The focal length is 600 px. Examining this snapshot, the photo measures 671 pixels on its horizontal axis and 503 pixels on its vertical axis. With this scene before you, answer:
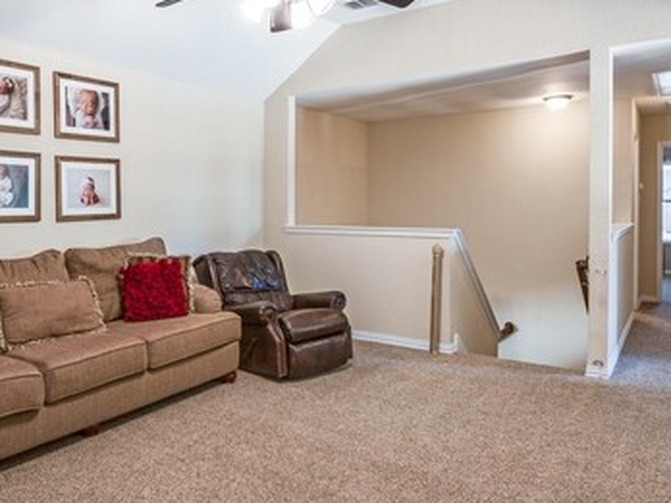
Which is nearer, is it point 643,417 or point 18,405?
point 18,405

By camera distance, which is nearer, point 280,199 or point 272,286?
point 272,286

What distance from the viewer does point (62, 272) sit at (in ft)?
12.2

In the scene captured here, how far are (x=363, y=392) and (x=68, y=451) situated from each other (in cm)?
194

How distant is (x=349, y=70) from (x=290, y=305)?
7.32 ft

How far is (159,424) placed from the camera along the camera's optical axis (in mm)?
3427

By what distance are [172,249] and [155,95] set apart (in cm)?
136

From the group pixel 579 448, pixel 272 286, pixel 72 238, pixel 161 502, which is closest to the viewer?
pixel 161 502

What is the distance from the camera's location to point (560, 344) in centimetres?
756

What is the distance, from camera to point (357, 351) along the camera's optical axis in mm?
5229

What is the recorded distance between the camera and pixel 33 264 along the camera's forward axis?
361 cm

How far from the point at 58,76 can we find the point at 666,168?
1139 centimetres

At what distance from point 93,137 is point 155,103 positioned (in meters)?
0.75

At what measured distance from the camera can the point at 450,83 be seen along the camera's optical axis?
5.56 meters

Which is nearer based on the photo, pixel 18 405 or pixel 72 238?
pixel 18 405

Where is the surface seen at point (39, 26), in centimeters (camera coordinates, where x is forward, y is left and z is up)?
(377, 201, 154)

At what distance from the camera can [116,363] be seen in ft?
10.6

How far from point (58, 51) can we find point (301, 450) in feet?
10.5

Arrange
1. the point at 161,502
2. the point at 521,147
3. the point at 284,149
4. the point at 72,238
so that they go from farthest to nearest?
1. the point at 521,147
2. the point at 284,149
3. the point at 72,238
4. the point at 161,502

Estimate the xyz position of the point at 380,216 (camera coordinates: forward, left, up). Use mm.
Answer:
(8289, -568, 481)

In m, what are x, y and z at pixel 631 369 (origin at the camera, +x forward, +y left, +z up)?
(5.00, -2.19, -0.88)

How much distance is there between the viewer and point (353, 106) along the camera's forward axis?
6.69 meters

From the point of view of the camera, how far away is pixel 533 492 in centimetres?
284
